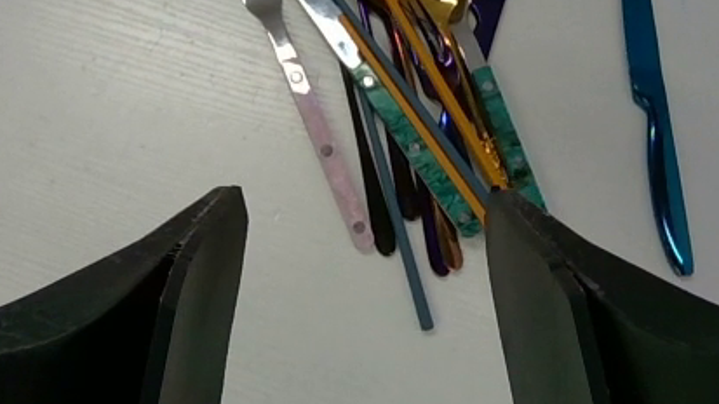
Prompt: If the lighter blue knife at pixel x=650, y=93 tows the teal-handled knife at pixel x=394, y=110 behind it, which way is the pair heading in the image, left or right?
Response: right

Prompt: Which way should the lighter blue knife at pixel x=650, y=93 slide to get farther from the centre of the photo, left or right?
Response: right

